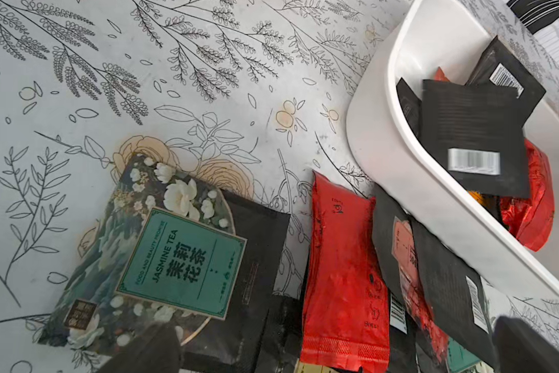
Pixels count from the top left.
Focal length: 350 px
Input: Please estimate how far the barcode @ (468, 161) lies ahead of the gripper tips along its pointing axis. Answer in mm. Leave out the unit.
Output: 150
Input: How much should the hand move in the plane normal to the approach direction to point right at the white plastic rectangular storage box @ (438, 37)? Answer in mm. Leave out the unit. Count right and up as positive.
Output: 98, 24
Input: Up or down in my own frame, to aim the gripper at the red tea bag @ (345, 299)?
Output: down
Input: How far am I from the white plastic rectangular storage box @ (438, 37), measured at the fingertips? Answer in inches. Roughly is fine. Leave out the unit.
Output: 11
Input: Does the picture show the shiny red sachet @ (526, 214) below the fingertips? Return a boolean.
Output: False
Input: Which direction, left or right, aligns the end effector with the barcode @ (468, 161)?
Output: right
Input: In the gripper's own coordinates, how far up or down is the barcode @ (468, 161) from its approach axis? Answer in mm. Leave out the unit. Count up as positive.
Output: -36
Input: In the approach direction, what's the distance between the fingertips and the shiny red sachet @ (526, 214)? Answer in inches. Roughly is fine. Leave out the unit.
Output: 5
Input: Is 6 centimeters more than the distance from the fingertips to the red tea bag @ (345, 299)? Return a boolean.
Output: False
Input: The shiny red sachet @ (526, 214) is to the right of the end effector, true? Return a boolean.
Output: True
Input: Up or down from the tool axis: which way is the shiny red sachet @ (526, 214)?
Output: down
